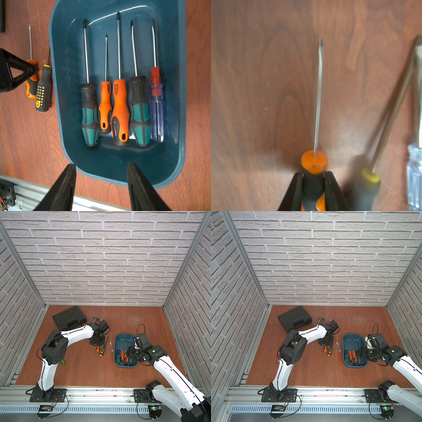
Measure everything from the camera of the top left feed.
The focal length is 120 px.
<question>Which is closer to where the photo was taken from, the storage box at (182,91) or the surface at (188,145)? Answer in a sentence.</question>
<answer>Comparing the storage box at (182,91) and the surface at (188,145), the smaller distance from the camera belongs to the storage box at (182,91).</answer>
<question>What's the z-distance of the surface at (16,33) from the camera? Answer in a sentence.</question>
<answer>From the lens, the surface at (16,33) is about 10.9 inches away.</answer>
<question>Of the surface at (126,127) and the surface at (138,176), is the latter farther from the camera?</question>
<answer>No.</answer>
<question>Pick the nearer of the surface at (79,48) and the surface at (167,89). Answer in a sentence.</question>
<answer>Checking the surface at (79,48) against the surface at (167,89), the one with less depth is the surface at (167,89).</answer>
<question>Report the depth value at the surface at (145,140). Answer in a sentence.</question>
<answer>The range from the camera to the surface at (145,140) is 6.8 inches.</answer>
